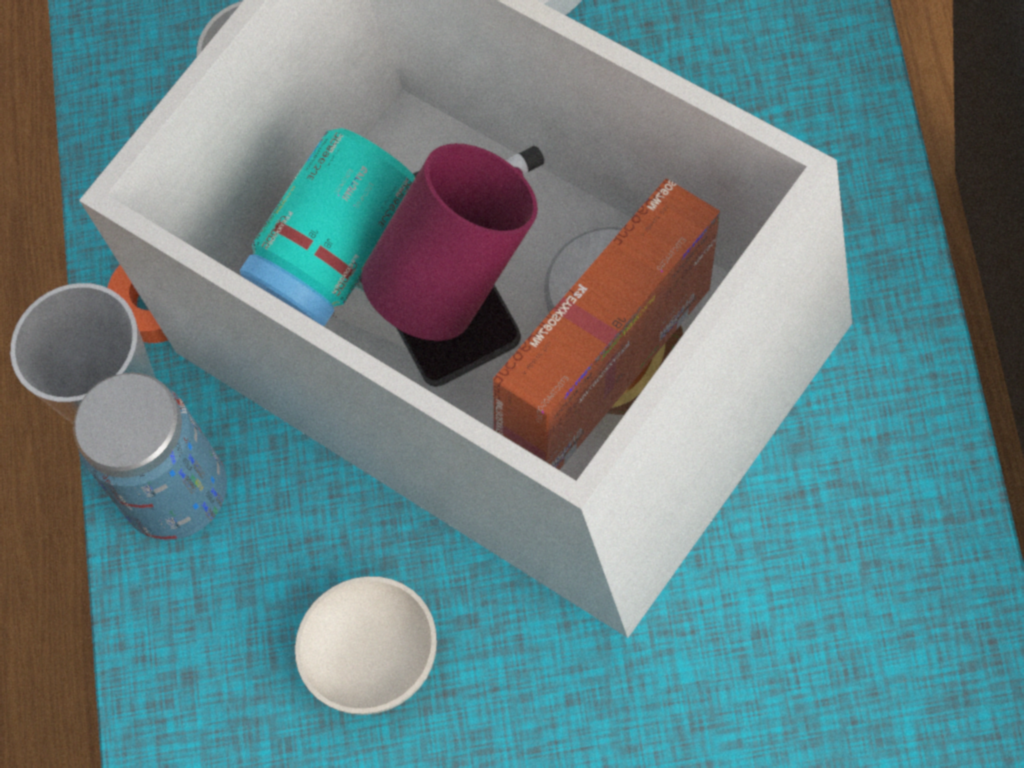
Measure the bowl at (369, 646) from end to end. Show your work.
Real size ≈ 8.9 cm
Edge pixels: (296, 646), (435, 646)
Size in the image = 435 - 296 = 139 px
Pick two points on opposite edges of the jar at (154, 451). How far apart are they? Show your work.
Real size ≈ 7.1 cm
Edge pixels: (105, 490), (194, 421)
Size in the image = √((194 - 105)² + (490 - 421)²) = 113 px
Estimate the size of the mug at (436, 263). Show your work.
Real size ≈ 12.2 cm
Edge pixels: (399, 328), (499, 157)
Size in the image = √((499 - 399)² + (328 - 157)²) = 198 px
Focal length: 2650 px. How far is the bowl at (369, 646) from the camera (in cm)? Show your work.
Depth = focal length · real size / size in the image = 2650 · 8.9 / 139 = 169.7 cm
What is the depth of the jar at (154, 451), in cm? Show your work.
Depth = focal length · real size / size in the image = 2650 · 7.1 / 113 = 166.5 cm
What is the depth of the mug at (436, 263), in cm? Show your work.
Depth = focal length · real size / size in the image = 2650 · 12.2 / 198 = 163.3 cm
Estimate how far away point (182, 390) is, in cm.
180.7
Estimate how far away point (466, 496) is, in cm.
163.5
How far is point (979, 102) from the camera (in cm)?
228.7
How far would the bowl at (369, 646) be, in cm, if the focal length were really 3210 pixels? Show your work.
Depth = focal length · real size / size in the image = 3210 · 8.9 / 139 = 205.5 cm
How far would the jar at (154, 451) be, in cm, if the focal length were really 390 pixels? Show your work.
Depth = focal length · real size / size in the image = 390 · 7.1 / 113 = 24.5 cm
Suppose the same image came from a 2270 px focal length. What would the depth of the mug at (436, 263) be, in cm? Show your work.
Depth = focal length · real size / size in the image = 2270 · 12.2 / 198 = 139.9 cm
